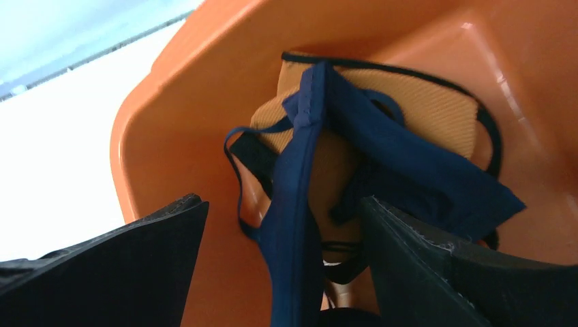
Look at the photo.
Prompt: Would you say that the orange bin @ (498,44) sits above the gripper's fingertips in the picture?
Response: Yes.

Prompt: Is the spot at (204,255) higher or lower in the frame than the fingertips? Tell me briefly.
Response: The spot at (204,255) is lower in the frame.

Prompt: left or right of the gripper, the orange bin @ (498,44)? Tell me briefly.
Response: Right!

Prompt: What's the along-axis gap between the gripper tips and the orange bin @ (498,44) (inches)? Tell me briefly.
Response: 3.4 in along the approach axis.

